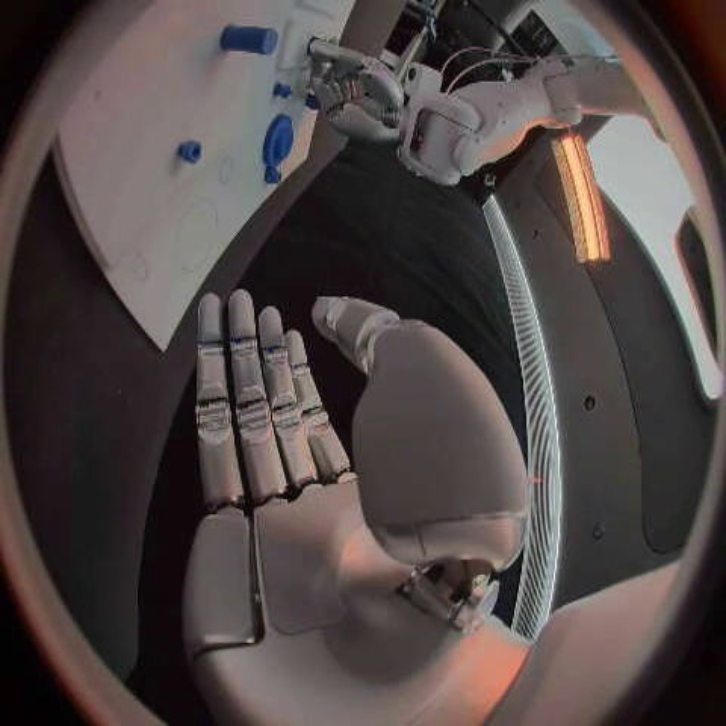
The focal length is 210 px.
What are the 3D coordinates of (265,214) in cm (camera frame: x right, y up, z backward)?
(-17.0, 21.9, -31.5)

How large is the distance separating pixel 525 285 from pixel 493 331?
87.2 cm

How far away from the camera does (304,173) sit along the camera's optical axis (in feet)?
1.306

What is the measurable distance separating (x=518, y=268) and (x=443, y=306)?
1.527 meters

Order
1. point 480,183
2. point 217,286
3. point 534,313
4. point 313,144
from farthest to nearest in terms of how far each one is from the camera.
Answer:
point 480,183
point 534,313
point 313,144
point 217,286

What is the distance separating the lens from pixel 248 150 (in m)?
0.165

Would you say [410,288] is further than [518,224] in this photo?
No

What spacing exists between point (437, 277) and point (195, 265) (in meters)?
1.355

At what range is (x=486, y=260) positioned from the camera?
181.4 cm

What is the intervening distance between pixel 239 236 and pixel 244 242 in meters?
0.023

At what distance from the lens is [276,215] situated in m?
0.363

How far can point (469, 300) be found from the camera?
1.371m

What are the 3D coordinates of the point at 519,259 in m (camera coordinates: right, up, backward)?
(1.865, 0.947, -1.786)

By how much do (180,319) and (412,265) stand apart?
47.80 inches

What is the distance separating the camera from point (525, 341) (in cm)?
158.2

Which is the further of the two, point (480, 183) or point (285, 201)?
point (480, 183)

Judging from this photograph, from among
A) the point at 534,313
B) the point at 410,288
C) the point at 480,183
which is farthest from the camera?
the point at 480,183

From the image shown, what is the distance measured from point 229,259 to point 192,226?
0.128 metres

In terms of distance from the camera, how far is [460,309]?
1.274m

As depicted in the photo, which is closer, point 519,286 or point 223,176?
point 223,176

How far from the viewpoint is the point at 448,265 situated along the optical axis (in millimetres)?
1378

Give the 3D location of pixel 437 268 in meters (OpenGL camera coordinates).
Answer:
(0.560, 0.523, -1.297)

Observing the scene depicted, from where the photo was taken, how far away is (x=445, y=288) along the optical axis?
126.6 centimetres
